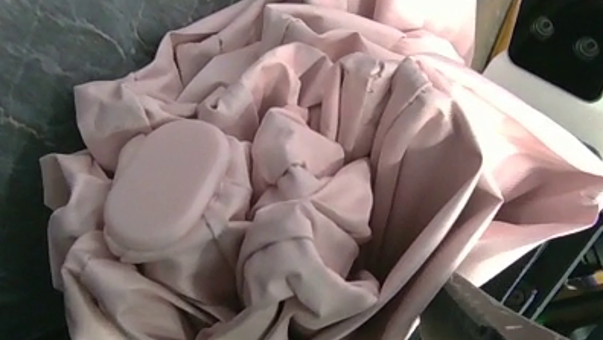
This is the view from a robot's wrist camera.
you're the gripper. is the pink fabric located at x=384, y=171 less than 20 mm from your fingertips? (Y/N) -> N
